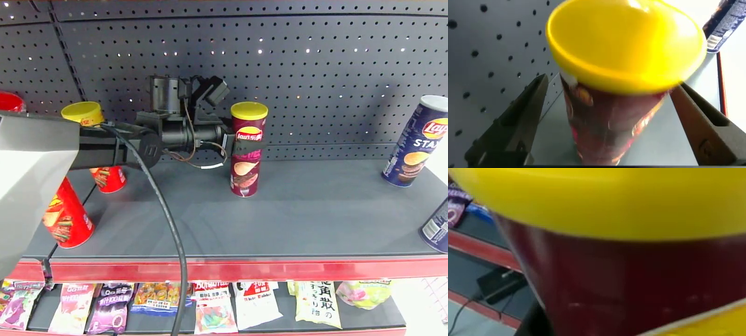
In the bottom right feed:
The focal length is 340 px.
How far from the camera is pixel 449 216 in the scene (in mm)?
824

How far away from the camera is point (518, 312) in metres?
1.135

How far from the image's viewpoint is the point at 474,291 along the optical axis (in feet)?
3.899

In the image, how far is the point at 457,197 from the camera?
0.850 m

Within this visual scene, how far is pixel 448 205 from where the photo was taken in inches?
33.14

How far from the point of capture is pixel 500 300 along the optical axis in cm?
117.3

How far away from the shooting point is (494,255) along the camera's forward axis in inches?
31.05
